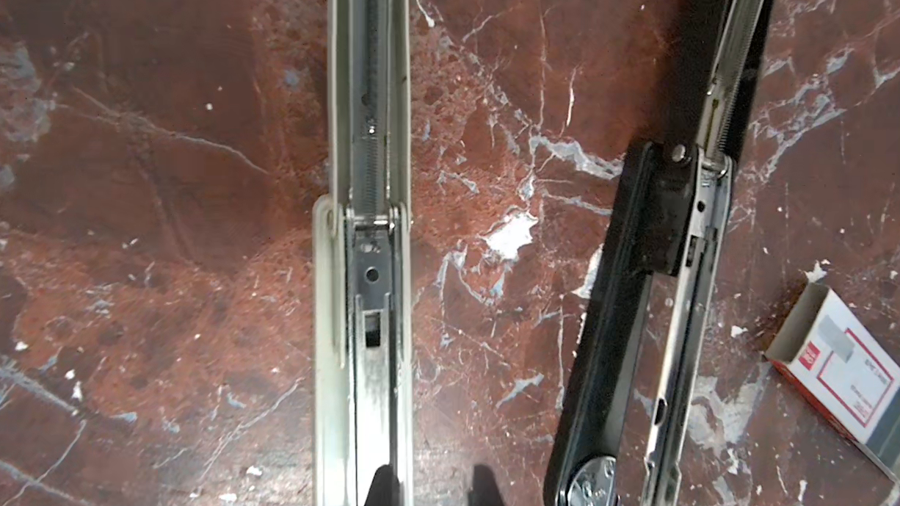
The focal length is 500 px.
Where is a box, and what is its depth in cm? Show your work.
Location: (824, 349)
Endpoints: (834, 424), (896, 363)
Apparent size = √((896 - 834)² + (424 - 363)²) = 87 px
Real size ≈ 4.3 cm
Depth = focal length × real size / apparent size = 500 × 4.3 / 87 = 24.7 cm
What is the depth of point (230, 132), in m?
0.161
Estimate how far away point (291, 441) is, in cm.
17.4
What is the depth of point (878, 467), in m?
0.253
